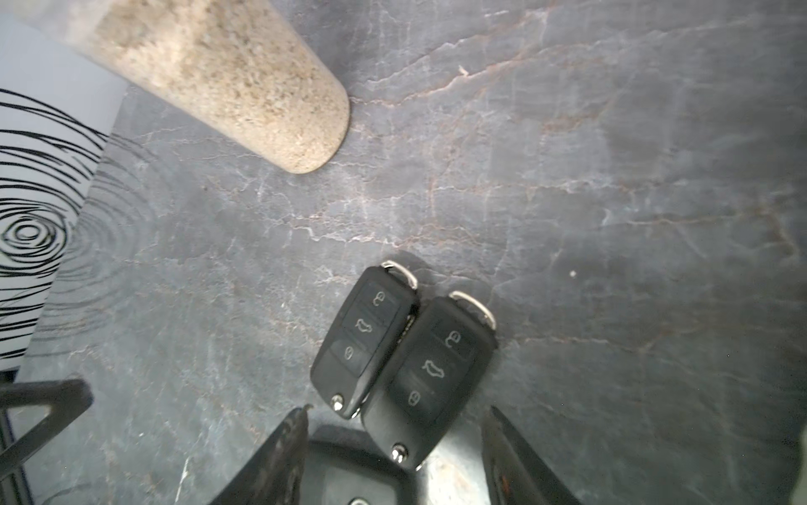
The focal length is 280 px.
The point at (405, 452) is two centimetres above the work surface.
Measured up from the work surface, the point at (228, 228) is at zero centimetres.
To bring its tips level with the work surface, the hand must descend four centimetres.
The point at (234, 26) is eight centimetres above the work surface.
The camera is thirteen centimetres above the work surface.
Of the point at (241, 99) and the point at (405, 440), the point at (405, 440) is lower.
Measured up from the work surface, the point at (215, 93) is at seven centimetres.
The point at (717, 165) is zero centimetres above the work surface.
